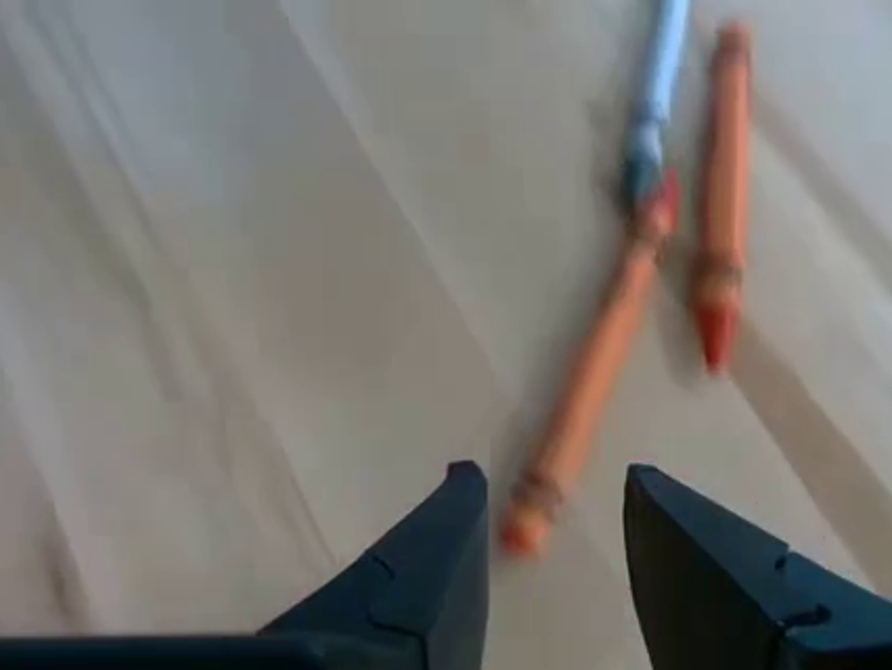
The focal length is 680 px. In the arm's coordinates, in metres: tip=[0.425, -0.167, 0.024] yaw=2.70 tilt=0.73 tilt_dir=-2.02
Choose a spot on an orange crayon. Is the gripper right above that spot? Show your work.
Orange crayon: pixel (553, 472)
Going straight down, the gripper lands at: (557, 517)
Gap right in the image ≈ -0.001 m
Gap up in the image ≈ 0.009 m
Image right, in the arm's axes = (cos(yaw), sin(yaw)) = (cos(2.70), sin(2.70)) = (-0.904, 0.427)
Image up, in the arm's axes = (-sin(yaw), cos(yaw)) = (-0.427, -0.904)
Move = gap right · image right + gap up · image up = -0.001 · (-0.904, 0.427) + 0.009 · (-0.427, -0.904) = (-0.003, -0.009) m
Target = tip + move = (0.425, -0.167) + (-0.003, -0.009) = (0.422, -0.176) m
Length of the move = √((-0.003)² + (-0.009)²) = 0.009 m
Lined up (within 0.02 m)? 0.009 < 0.02, so yes
